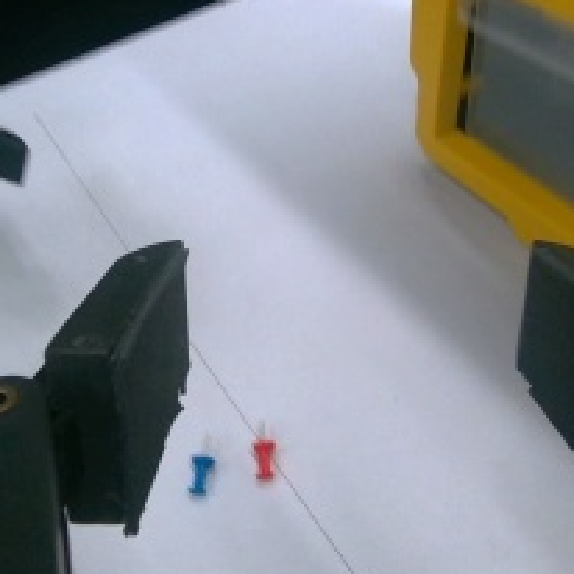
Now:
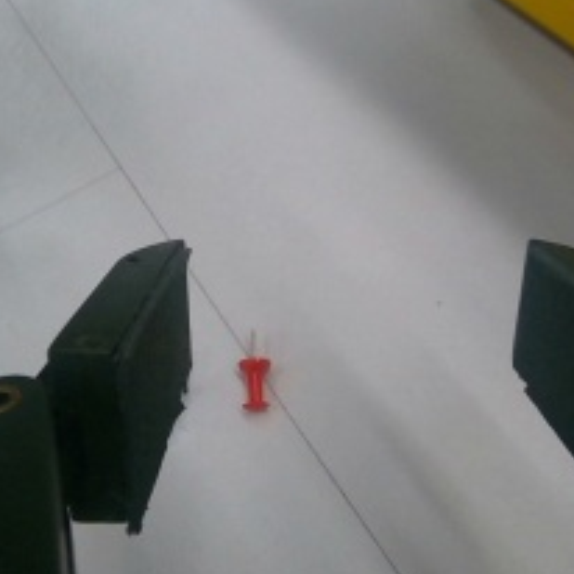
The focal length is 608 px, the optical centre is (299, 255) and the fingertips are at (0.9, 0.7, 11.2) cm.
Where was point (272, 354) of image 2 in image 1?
[277, 438]
